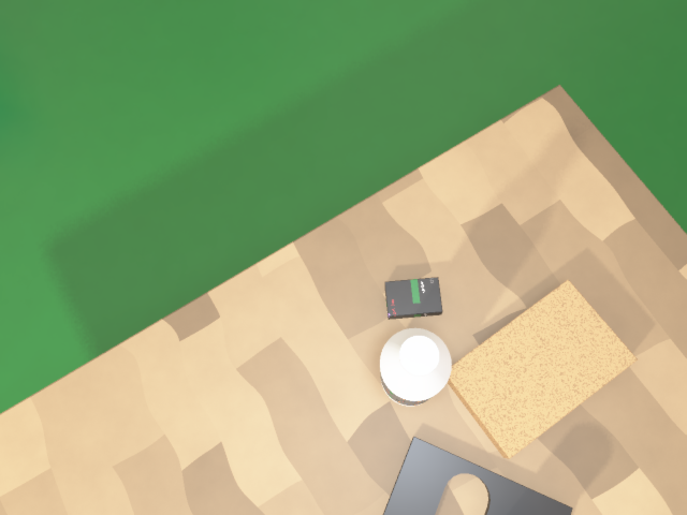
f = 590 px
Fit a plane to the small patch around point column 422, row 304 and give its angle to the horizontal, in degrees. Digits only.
0
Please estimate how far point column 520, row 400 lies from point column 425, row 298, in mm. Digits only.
138
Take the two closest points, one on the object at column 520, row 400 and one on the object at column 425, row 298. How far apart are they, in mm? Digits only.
49
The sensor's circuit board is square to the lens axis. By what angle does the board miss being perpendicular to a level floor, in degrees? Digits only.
73
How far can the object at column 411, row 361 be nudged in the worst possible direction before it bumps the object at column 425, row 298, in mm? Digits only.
32
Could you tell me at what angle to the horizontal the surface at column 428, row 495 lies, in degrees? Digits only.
0
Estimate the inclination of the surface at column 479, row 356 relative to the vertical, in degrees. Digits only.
90
